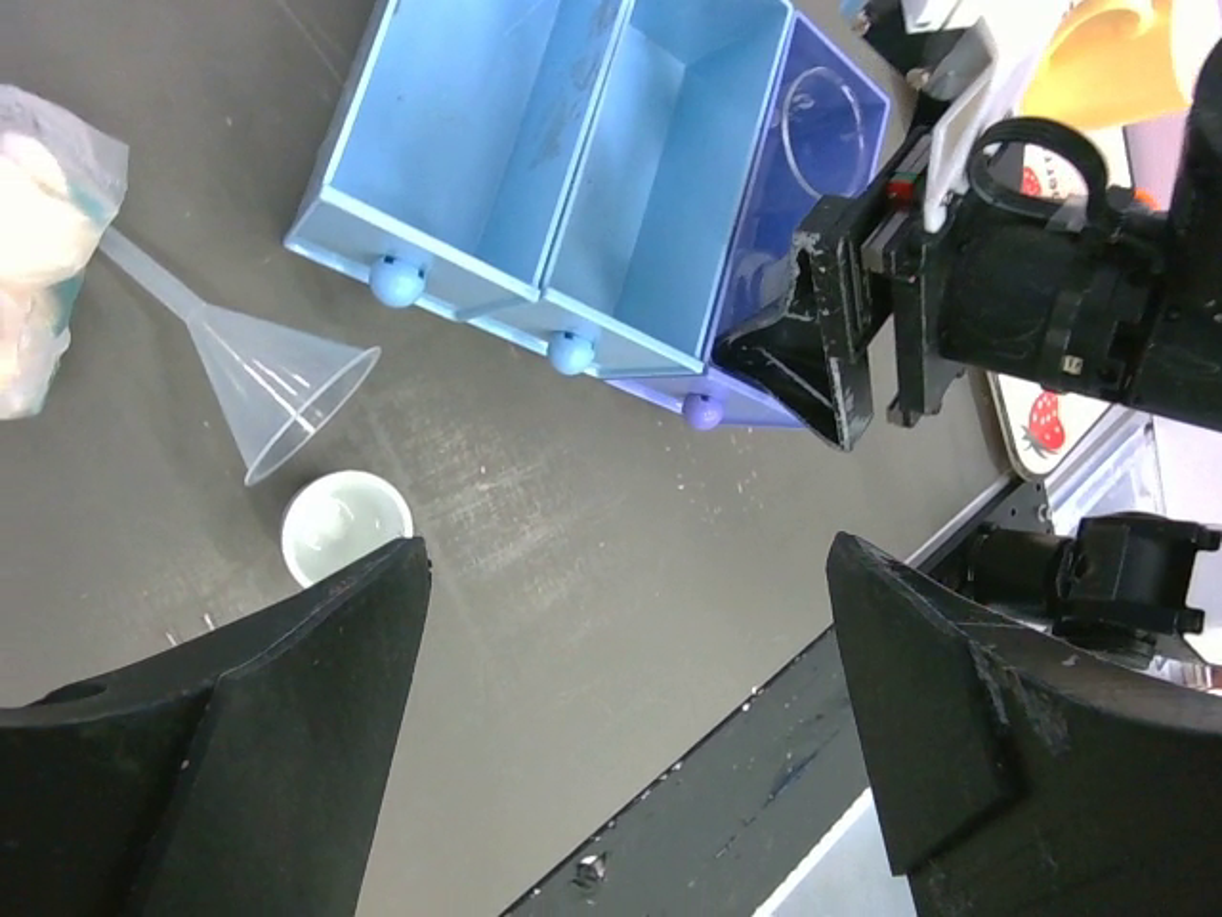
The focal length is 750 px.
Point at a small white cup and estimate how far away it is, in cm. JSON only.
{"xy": [340, 516], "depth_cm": 27.0}
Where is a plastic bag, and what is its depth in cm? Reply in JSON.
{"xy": [62, 167], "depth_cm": 20.8}
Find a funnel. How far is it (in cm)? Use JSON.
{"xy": [281, 381], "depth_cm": 24.7}
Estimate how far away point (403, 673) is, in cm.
13.2
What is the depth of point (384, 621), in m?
0.123
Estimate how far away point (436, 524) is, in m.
0.317
